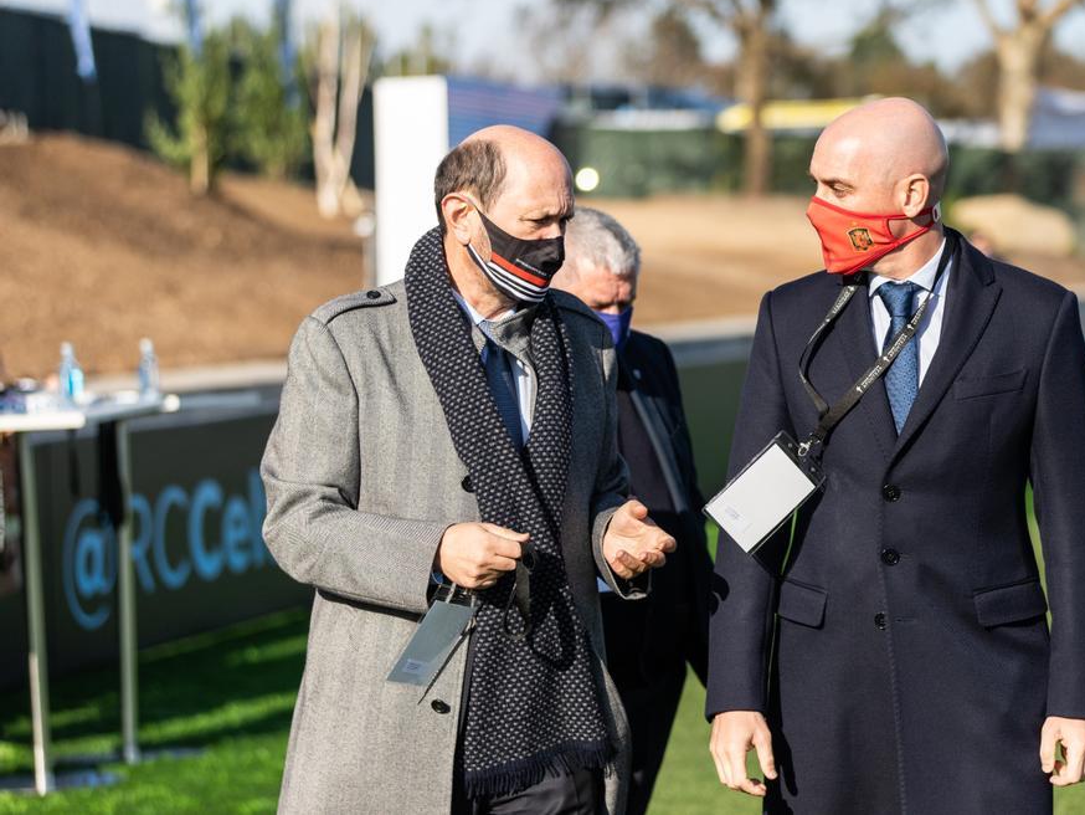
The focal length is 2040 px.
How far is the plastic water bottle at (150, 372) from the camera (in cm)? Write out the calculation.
Edges: (147, 337), (151, 399)
Real size: about 21.4 cm
Size in the image = sqrt((151 - 147)^2 + (399 - 337)^2) = 62 px
Depth = focal length * real size / size in the image = 2040 * 21.4 / 62 = 704.1 cm
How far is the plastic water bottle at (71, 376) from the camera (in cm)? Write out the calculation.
Edges: (71, 343), (71, 403)
Real size: about 19.5 cm
Size in the image = 403 - 343 = 60 px
Depth = focal length * real size / size in the image = 2040 * 19.5 / 60 = 663.0 cm
